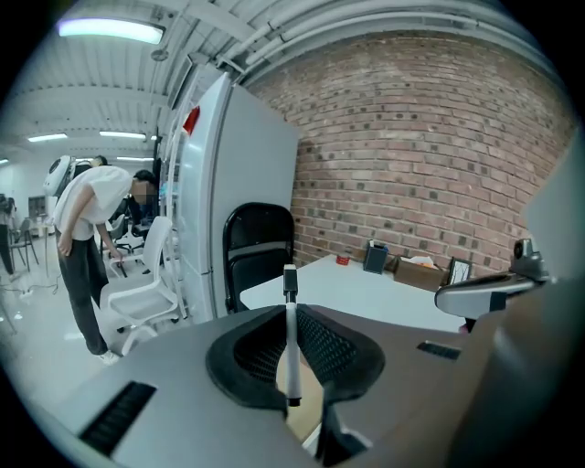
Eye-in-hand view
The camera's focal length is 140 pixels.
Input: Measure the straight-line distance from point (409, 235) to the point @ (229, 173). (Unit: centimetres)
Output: 84.4
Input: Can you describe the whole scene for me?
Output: A gripper with black fingers is in the foreground, with a slim marker-like stick between them, facing a white table by a brick wall. A black folding chair stands near a tall pale cabinet-like unit, and a few small items sit at the back of the table. On the left, a person in a white top and dark trousers is leaning over near a white chair in a bright room.
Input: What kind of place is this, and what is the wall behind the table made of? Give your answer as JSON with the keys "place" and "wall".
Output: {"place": "indoor workspace", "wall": "brick"}
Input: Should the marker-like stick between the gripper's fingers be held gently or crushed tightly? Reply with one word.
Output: Gently
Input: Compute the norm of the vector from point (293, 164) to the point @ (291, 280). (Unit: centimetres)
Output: 81.6
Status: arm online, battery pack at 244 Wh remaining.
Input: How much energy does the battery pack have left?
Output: 244 Wh
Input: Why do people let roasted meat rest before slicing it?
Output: To help it keep its juices
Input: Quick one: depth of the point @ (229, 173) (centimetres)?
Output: 49.5
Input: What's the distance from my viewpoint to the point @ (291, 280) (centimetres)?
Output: 13.5
